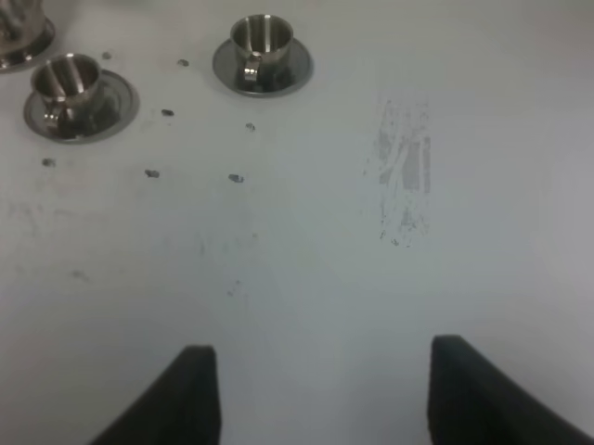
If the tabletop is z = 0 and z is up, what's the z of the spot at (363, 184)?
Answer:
Its height is 0 mm.
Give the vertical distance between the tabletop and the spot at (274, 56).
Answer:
Its height is 32 mm.
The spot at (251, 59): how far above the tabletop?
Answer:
Its height is 30 mm.
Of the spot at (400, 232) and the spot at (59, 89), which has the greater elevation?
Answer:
It's the spot at (59, 89).
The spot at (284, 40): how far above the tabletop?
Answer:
Its height is 28 mm.
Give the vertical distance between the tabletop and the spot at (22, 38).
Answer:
It's 37 mm up.
